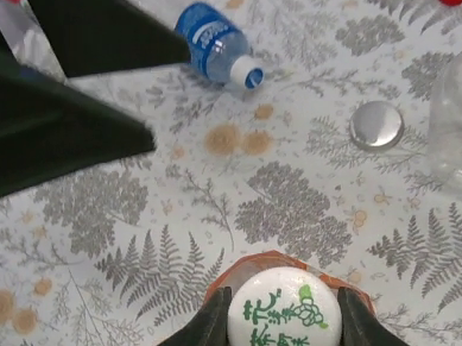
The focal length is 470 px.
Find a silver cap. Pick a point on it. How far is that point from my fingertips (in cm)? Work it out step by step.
Where the fingertips would meet: pixel (288, 299), depth ≈ 14.9 cm
Silver cap: pixel (375, 121), depth ≈ 46.1 cm
Forward = object depth − fingertip depth = 46.1 − 14.9 = 31.2 cm
Right of the fingertips ≈ 8.4 cm
Down from the fingertips ≈ -13.5 cm
Straight-line distance = √(forward² + right² + down²) = √(31.2² + 8.4² + (-13.5)²) = 35.0 cm
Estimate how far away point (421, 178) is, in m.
0.441
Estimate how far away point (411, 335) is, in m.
0.395
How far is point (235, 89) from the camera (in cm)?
52.9
